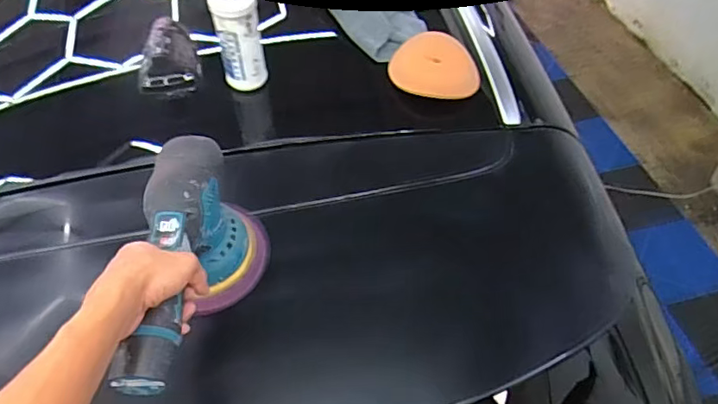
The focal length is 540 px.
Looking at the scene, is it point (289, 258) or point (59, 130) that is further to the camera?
point (59, 130)

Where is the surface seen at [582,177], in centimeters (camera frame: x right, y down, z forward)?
(32.0, -3.5, 76.7)

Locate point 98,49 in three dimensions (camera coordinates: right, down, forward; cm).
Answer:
(-105.7, -61.9, 217.3)

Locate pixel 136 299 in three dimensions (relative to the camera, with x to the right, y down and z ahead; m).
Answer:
(-0.176, 0.077, 0.425)

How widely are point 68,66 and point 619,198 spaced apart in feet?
7.812

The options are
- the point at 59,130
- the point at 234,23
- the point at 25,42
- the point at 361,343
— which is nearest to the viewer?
the point at 361,343

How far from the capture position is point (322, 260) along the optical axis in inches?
24.99

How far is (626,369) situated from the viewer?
861 millimetres

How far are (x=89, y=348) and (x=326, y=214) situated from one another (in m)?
0.324

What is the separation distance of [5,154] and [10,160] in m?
0.036

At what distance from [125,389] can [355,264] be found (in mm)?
272

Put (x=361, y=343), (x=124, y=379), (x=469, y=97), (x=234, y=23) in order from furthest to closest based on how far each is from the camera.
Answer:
(x=469, y=97)
(x=234, y=23)
(x=361, y=343)
(x=124, y=379)

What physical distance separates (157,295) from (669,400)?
818 mm

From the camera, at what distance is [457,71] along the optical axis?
807 mm

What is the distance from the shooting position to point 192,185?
0.534 m

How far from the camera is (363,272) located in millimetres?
618

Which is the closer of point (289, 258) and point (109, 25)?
point (289, 258)

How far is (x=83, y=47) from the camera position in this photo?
84.55 inches

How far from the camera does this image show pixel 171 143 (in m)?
0.580

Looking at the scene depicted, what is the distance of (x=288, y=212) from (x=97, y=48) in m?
1.910

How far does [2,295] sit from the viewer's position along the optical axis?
1.220 m

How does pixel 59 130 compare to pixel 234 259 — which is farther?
pixel 59 130

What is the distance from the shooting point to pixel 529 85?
0.917m
